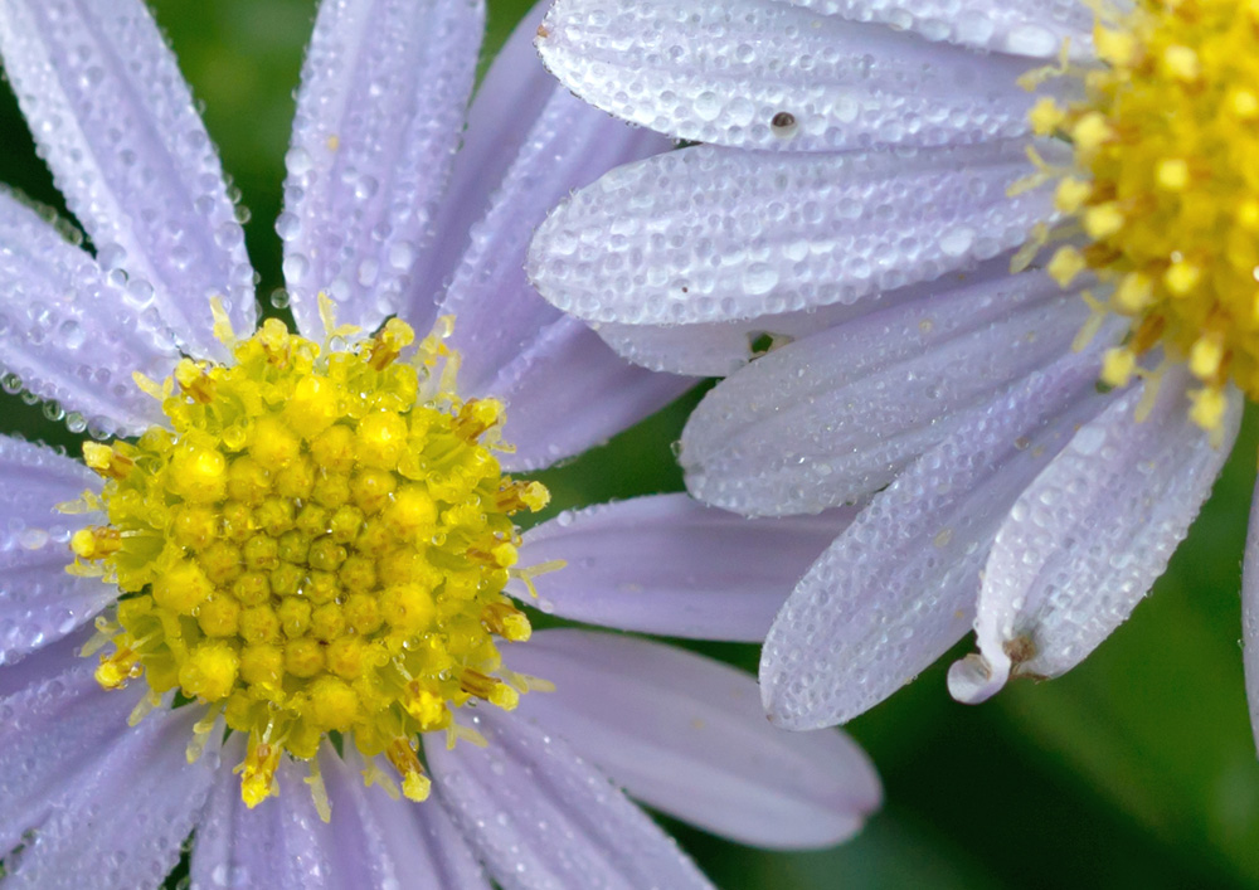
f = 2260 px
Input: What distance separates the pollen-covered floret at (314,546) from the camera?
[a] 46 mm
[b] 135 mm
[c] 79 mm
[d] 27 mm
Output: [a] 46 mm
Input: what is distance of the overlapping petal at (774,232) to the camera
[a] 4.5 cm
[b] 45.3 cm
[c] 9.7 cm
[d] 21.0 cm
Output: [a] 4.5 cm
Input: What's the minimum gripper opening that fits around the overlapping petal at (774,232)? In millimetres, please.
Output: 3 mm
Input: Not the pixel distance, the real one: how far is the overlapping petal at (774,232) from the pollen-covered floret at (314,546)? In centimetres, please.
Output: 1.1 cm
